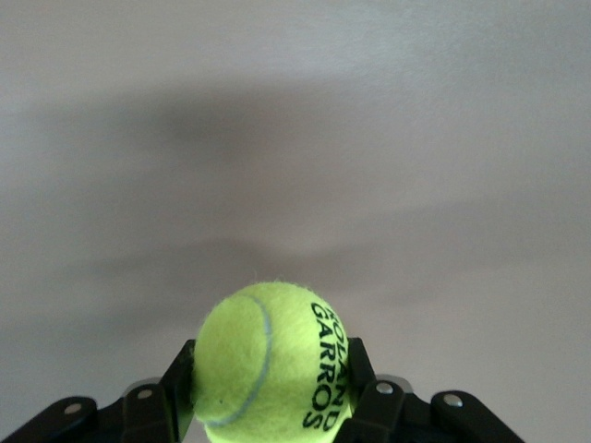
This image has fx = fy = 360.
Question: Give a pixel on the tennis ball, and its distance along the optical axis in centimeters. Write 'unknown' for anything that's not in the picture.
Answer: <269, 359>, 11.7 centimeters

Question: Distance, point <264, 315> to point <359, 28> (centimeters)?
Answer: 15.2 centimeters

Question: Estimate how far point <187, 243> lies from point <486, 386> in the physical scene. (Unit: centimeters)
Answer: 24.4 centimeters

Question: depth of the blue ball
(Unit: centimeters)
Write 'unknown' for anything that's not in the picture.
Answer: unknown

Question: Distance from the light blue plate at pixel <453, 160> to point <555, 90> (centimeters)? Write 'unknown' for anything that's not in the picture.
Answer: unknown

